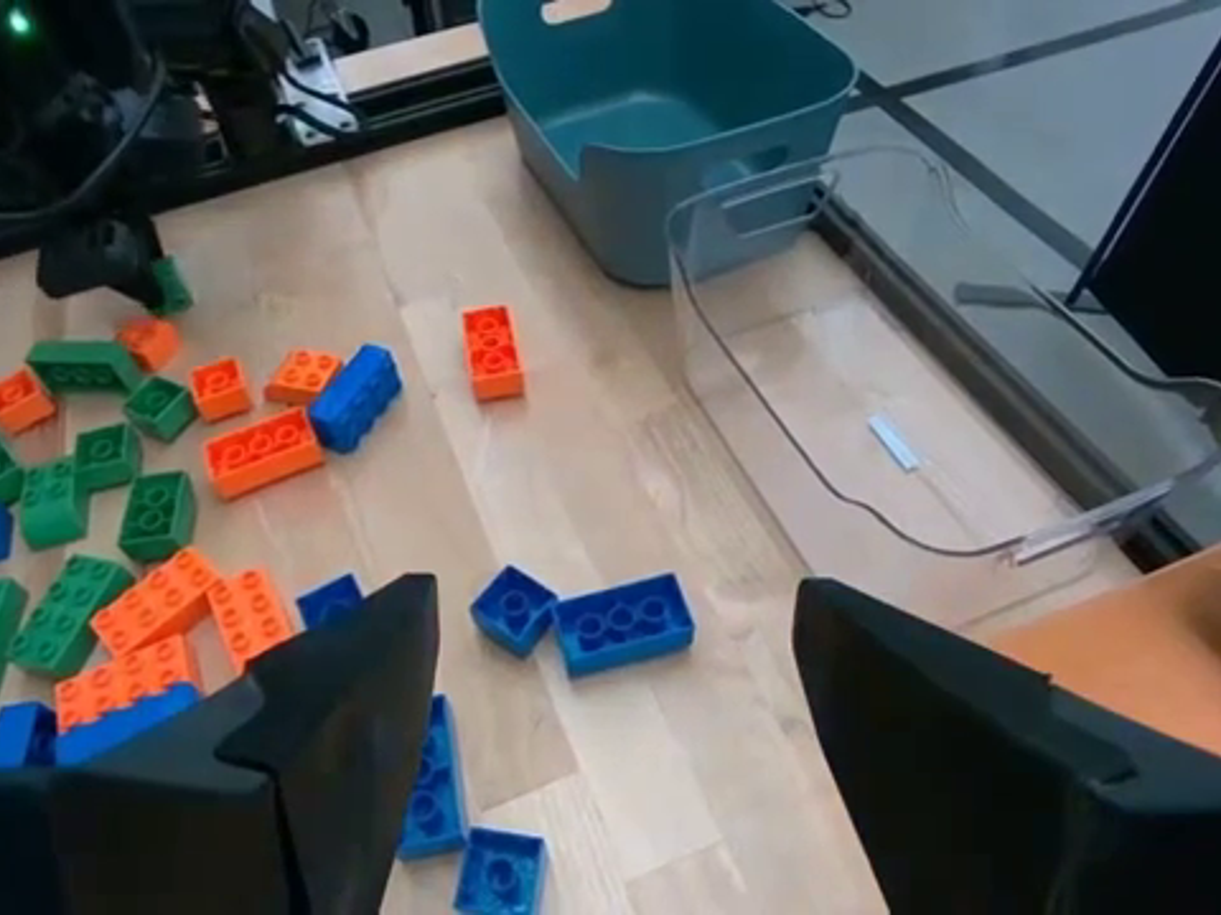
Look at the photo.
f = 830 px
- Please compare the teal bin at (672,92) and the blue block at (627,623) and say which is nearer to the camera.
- The blue block is closer to the camera.
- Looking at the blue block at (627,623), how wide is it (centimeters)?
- Something like 3.7 centimetres.
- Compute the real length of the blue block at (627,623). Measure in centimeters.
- around 6.4 centimetres
